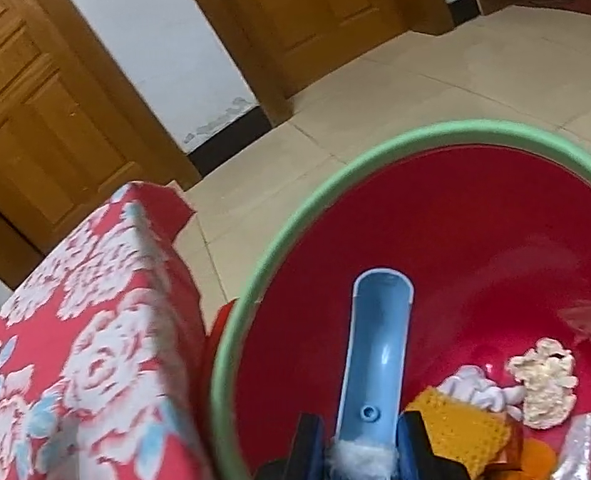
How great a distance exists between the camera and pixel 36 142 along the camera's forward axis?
5.505ft

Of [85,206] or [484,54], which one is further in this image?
[85,206]

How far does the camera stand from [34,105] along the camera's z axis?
1.60 meters

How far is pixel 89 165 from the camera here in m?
1.81

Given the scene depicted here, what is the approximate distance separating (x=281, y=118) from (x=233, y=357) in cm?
166.0

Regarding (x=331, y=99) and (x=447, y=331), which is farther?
(x=331, y=99)

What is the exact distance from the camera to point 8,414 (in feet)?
0.89

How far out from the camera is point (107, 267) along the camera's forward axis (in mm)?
329

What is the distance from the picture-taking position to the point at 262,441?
23.5cm

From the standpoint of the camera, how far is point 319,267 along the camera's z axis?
0.989 feet

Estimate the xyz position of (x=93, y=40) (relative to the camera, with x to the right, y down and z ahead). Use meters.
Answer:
(-0.758, -0.762, 1.384)

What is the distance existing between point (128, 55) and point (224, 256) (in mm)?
875

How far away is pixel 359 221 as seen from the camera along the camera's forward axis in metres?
0.30

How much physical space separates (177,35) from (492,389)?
63.09 inches

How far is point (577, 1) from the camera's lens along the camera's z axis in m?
1.60

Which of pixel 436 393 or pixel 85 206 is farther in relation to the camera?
pixel 85 206

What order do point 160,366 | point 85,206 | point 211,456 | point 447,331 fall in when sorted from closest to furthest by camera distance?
point 211,456, point 160,366, point 447,331, point 85,206

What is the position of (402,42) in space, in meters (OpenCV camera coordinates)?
(0.475, -0.974, 1.923)

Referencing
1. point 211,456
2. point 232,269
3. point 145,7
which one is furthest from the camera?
point 145,7

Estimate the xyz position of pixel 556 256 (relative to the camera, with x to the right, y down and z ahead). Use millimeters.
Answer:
(171, 5, 253)

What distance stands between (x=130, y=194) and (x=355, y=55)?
1.84m

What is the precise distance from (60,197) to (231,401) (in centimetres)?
196.0

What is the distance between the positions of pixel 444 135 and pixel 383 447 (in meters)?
0.19
